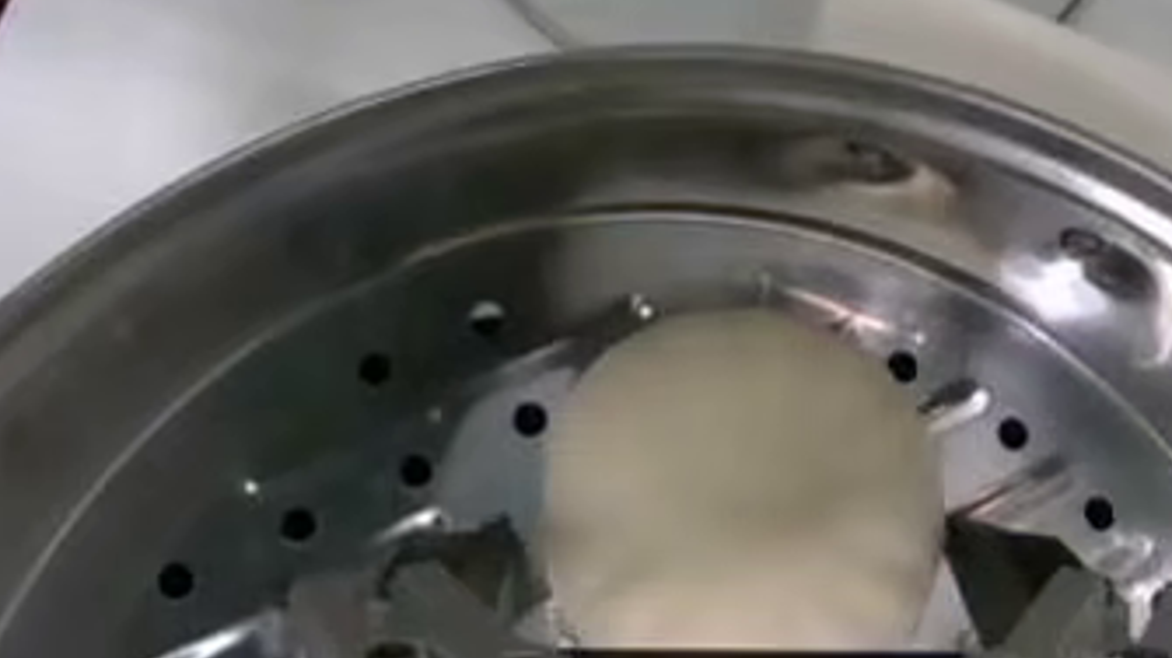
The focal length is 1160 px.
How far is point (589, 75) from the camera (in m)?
0.186
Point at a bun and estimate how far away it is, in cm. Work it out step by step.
Location: (732, 481)
Opposite edges: (544, 479), (939, 479)
Apparent span = 939 - 544 = 395 px
Real span ≈ 7.3 cm
Distance = focal length · real span / apparent span = 1160 · 7.3 / 395 = 21.4 cm
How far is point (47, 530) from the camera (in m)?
0.210
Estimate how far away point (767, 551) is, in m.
0.203
